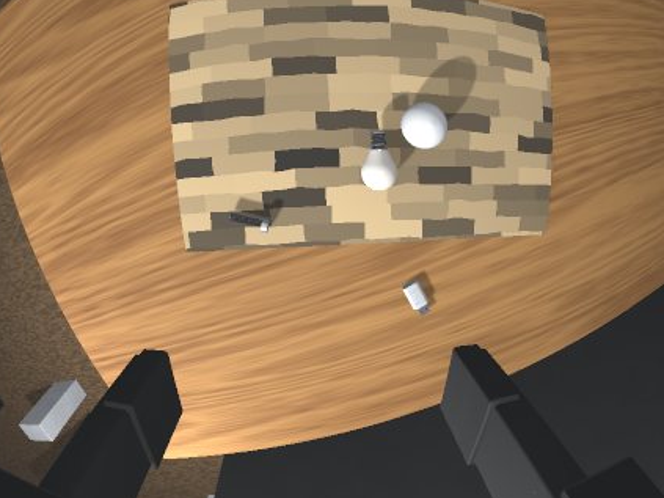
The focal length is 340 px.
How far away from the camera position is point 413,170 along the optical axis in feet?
1.049

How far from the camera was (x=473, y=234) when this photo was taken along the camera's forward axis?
0.345 meters

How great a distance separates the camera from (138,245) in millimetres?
324

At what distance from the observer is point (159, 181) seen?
12.03 inches

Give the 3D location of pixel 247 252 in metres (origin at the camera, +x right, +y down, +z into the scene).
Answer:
(-0.086, 0.003, 0.335)

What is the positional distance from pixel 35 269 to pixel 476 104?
1863 mm

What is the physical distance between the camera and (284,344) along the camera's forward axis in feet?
1.216

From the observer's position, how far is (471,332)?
1.261 ft

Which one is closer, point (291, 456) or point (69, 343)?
point (291, 456)

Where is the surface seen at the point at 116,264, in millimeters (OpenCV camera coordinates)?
(-242, 19, 329)

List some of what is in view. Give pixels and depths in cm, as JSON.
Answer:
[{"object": "plug", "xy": [416, 297], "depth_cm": 35.3}, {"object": "ball", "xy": [424, 124], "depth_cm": 26.7}, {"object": "bulb", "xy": [379, 164], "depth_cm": 28.6}, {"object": "bolt", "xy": [251, 220], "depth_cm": 31.4}]

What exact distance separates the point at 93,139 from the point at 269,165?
0.199 meters

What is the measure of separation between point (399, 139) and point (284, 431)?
392 millimetres

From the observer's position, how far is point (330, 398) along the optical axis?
15.75 inches

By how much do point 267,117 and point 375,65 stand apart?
0.375 ft

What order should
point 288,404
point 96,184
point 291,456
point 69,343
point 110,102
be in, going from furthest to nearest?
point 69,343
point 291,456
point 288,404
point 96,184
point 110,102

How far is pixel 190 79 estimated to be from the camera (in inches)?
10.90

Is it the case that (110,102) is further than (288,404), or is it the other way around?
(288,404)
